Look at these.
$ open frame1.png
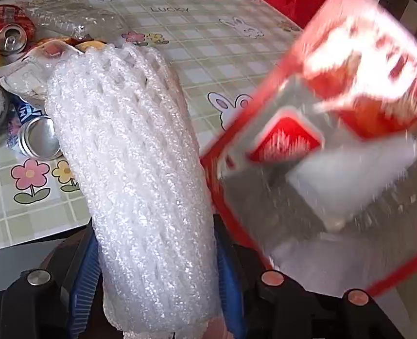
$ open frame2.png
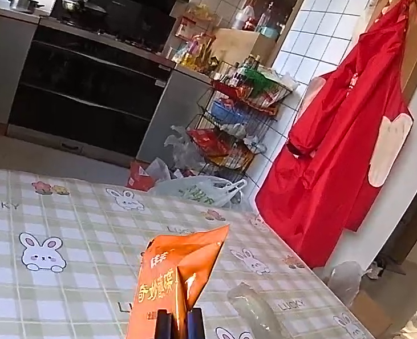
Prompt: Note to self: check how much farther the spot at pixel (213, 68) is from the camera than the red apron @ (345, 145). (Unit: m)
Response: 1.373 m

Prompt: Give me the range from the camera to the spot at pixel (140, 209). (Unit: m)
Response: 0.783 m

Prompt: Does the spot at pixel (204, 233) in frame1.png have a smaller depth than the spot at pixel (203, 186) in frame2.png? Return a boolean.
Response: true

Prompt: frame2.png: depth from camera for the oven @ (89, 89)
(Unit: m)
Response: 2.092 m

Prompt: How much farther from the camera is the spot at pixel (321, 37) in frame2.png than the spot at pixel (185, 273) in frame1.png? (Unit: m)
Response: 1.642 m

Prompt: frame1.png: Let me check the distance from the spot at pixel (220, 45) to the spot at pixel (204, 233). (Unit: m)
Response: 0.494 m

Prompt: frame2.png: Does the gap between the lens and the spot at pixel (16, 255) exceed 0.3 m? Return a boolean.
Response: true

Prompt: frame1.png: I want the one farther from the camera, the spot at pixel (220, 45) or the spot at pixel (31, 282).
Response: the spot at pixel (220, 45)

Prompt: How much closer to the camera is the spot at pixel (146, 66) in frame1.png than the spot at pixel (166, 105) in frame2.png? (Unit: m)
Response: 2.156 m

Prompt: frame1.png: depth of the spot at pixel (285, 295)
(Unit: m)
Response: 0.076 m

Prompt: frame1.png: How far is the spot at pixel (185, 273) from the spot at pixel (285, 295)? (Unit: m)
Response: 0.034 m

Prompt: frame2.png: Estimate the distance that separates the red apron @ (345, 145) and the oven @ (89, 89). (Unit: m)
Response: 1.620 m

